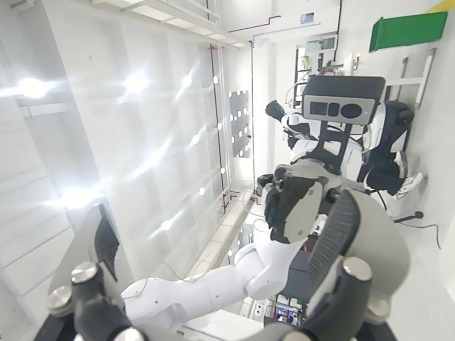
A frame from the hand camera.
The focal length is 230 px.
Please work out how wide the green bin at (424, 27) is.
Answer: I'd put it at 0.7 feet.
